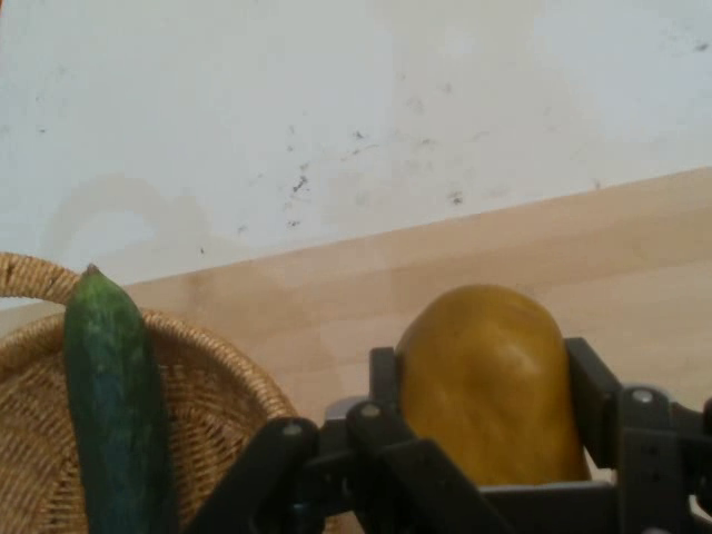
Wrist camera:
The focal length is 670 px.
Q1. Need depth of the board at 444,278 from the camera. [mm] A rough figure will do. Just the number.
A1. 358

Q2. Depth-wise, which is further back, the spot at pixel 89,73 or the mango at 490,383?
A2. spot at pixel 89,73

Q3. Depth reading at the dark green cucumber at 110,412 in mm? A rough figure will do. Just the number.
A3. 287

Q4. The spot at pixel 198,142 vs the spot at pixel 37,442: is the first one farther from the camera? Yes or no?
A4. Yes

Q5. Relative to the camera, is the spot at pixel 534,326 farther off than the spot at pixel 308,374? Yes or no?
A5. No

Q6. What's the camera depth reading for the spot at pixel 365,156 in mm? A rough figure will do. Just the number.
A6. 412

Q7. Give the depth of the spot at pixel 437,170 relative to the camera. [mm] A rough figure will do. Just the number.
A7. 392

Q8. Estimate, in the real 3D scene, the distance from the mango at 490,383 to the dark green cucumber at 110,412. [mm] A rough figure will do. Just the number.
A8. 188

